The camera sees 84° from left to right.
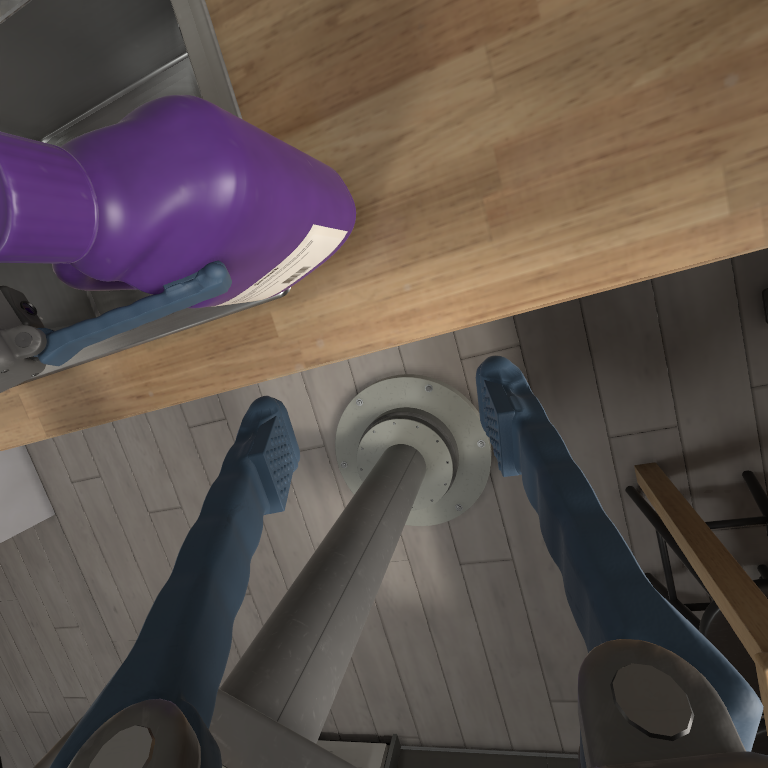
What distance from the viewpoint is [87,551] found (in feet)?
6.791

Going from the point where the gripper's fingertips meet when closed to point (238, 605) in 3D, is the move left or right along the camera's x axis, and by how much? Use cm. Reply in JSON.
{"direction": "left", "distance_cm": 3.8}

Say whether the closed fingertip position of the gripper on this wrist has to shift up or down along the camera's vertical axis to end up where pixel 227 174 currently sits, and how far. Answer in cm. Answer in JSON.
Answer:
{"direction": "up", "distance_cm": 13.0}

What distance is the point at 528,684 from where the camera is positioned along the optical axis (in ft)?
5.211

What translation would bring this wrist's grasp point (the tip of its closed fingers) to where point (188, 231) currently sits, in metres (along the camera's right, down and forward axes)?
(-0.113, -0.100, 0.071)

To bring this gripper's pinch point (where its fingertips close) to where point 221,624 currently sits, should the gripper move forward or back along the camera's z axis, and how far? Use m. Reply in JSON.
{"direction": "back", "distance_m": 0.077}

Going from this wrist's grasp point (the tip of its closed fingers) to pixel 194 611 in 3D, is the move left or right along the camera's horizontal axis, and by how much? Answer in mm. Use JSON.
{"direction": "left", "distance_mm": 40}

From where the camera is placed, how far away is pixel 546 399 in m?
1.333

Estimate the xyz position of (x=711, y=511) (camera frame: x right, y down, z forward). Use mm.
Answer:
(982, 382, 1281)

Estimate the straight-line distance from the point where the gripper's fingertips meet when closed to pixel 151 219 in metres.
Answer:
0.171

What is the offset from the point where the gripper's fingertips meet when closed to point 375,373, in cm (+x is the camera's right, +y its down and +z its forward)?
(-2.9, -4.8, 128.7)

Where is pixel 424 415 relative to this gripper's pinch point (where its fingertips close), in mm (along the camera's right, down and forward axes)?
(129, 88, 1183)

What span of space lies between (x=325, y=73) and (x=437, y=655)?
1.867 meters

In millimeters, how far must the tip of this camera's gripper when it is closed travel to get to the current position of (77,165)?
194

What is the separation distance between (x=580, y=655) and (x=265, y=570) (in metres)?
1.238

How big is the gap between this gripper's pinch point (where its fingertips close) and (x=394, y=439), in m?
1.184

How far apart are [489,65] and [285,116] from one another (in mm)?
210

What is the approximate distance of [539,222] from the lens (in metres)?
0.412

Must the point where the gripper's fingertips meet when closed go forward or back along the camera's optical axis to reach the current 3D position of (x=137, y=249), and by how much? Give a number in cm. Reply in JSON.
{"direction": "forward", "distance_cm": 6.2}

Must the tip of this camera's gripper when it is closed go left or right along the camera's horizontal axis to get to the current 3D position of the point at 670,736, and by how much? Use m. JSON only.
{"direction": "right", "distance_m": 0.036}
